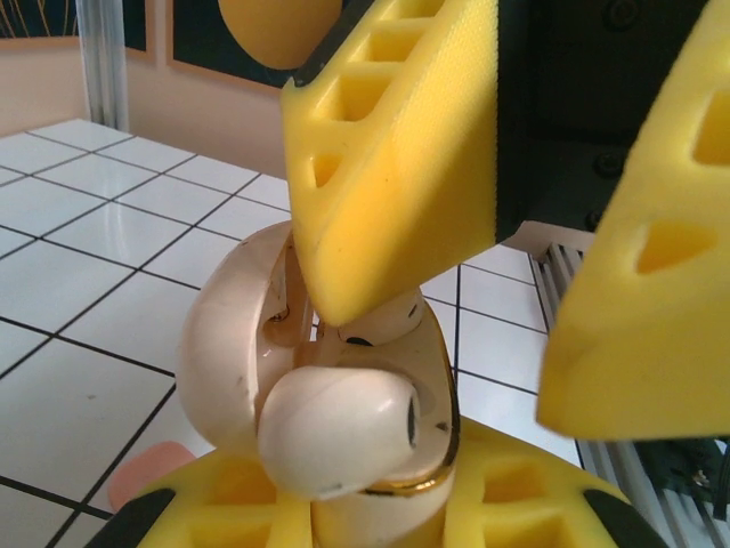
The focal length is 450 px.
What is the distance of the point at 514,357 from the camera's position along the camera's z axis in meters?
0.43

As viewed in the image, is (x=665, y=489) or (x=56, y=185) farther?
(x=56, y=185)

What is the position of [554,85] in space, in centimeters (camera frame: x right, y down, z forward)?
(4.3, -4.3, 10.0)

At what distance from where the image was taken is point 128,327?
34.9 cm

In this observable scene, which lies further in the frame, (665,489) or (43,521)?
(665,489)

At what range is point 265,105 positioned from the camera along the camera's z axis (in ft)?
2.22

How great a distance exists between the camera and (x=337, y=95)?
7.2cm

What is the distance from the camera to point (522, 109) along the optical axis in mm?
99

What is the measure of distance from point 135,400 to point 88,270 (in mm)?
160

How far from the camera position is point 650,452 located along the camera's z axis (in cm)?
35.2

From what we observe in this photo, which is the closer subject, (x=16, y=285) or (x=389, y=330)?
(x=389, y=330)

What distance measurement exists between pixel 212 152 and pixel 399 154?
28.67 inches

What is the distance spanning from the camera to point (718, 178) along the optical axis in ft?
0.13

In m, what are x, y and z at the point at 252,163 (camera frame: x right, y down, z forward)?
(-0.176, -0.180, 0.719)

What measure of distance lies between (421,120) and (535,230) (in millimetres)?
674

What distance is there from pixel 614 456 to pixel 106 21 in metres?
0.82

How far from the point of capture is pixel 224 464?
66mm

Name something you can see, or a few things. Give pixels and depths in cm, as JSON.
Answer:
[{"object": "open charging case", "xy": [228, 354], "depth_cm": 5.3}]
